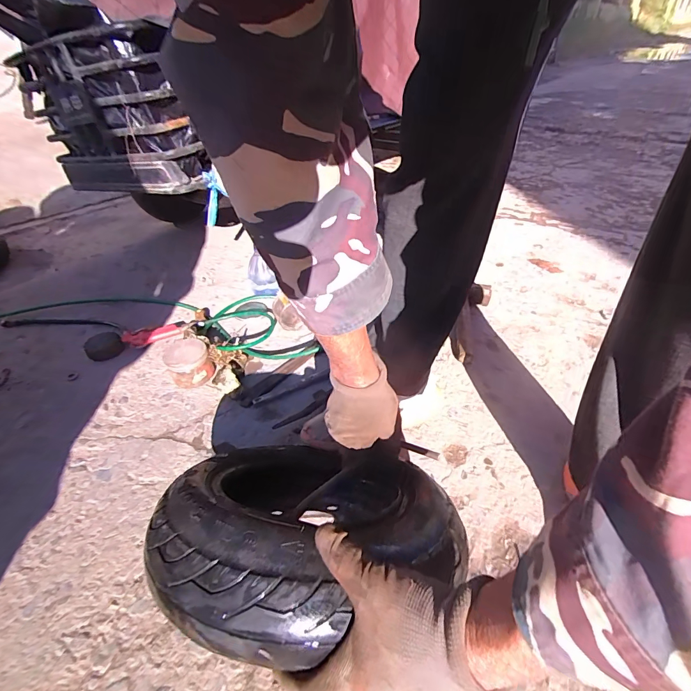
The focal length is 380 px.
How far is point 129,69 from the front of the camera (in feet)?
2.30

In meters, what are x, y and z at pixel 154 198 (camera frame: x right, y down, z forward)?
(-0.692, -0.530, 1.363)

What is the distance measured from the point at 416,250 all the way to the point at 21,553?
26.59 inches

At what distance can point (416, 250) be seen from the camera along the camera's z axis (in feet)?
1.64

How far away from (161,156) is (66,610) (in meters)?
0.79

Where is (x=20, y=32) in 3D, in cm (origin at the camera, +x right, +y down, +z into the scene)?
(-62.9, -60.6, 72.9)

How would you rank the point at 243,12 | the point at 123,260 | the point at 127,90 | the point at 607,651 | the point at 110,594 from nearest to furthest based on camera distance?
the point at 607,651, the point at 243,12, the point at 110,594, the point at 127,90, the point at 123,260

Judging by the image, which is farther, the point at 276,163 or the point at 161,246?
the point at 161,246

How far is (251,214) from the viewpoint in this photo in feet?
0.96

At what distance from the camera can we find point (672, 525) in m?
0.14

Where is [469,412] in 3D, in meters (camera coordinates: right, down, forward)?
(0.231, 0.125, 0.703)

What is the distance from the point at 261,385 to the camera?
759 millimetres

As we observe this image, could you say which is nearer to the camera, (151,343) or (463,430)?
(463,430)

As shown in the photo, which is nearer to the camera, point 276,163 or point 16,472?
point 276,163

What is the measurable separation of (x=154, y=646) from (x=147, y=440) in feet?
1.03

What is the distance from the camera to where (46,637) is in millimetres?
440

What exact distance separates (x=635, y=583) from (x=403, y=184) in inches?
16.06

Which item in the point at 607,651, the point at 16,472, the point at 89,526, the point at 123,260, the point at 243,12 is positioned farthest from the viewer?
the point at 123,260

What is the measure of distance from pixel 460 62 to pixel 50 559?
0.78 metres

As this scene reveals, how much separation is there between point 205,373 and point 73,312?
0.50 m

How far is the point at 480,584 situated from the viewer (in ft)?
0.79

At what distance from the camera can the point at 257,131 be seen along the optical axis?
23.8 cm

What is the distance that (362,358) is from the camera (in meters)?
0.41
